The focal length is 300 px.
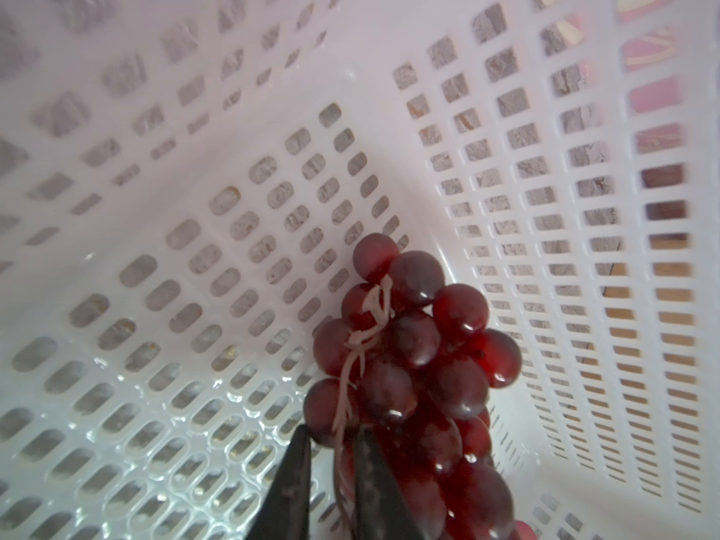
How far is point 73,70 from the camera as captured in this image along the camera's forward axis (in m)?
0.036

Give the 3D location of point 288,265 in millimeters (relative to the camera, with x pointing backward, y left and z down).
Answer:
(-109, 27, -2)

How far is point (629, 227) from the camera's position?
3.99 inches

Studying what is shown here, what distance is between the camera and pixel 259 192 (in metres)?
0.099

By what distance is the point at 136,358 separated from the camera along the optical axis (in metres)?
0.087

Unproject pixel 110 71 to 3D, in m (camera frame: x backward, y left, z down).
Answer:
(-0.040, 0.036, -0.027)

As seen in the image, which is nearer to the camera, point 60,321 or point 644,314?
point 60,321

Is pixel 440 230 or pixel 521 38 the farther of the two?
pixel 440 230

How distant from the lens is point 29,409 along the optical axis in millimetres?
75

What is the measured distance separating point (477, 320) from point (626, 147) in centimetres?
6.0

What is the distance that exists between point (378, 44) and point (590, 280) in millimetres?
109

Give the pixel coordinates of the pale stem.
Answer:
(346, 387)

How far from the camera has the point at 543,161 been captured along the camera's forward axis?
101 millimetres

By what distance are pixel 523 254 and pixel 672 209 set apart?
0.043 meters

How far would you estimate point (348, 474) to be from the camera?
90mm

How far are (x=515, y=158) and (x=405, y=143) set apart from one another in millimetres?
39

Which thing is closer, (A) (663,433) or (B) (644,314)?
(B) (644,314)

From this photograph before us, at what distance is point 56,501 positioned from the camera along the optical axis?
82mm
